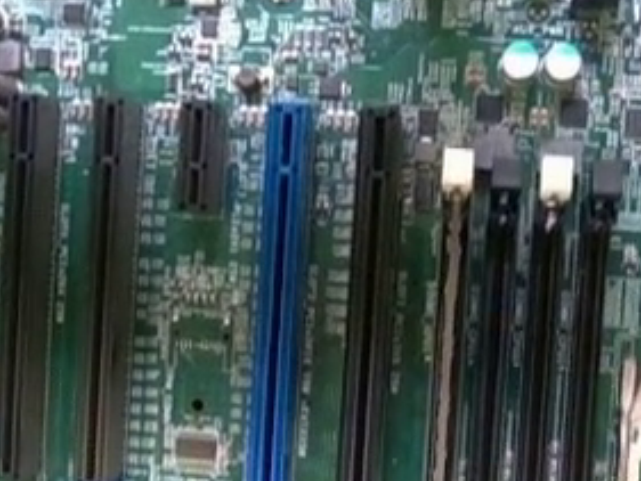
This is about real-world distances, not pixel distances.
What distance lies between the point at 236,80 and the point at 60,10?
0.05 metres

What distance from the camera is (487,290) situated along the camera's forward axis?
199 mm

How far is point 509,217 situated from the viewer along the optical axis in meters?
0.19

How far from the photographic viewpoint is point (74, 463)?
20.7 cm

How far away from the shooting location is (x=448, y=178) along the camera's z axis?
0.609ft

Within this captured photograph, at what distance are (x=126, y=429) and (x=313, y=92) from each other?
9.1cm

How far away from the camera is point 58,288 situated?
0.22m

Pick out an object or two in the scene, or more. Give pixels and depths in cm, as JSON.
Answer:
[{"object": "green motherboard", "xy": [215, 338], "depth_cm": 21.2}]

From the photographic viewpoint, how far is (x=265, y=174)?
8.02 inches

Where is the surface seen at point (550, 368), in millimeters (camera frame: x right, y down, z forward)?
(51, 28, 196)

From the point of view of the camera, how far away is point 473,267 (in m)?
0.20

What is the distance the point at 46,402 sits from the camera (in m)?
0.21

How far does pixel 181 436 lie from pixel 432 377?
0.06 meters

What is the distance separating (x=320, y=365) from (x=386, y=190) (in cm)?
4.3

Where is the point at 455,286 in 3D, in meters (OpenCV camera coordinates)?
(0.028, 0.010, 0.187)
